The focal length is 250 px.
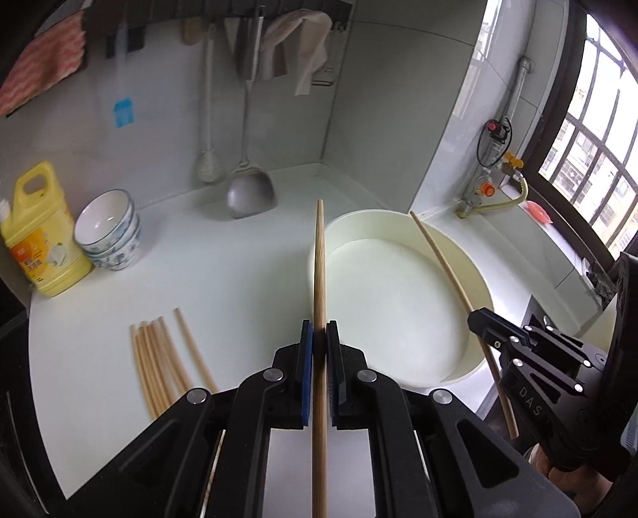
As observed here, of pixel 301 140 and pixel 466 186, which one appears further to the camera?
pixel 466 186

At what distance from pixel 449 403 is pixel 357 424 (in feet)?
0.10

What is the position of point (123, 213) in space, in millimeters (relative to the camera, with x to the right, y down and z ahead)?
(-309, -83, 288)

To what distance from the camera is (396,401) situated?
0.214 feet

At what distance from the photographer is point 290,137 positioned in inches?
18.63

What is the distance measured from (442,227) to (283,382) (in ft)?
1.93

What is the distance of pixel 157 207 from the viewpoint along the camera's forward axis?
381 mm

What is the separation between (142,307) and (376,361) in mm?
335

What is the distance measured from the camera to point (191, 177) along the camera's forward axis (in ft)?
1.30

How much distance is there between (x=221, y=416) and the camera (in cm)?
6.5

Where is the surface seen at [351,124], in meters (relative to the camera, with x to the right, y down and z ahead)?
(0.071, -0.303, 0.460)

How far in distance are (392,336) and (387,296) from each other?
0.215 ft

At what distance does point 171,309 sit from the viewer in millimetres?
298

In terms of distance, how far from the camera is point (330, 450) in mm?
222

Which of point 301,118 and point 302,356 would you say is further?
point 301,118

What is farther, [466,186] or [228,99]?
[466,186]

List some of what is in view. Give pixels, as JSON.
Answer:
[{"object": "chopstick", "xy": [319, 263]}]

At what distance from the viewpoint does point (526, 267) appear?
0.50m
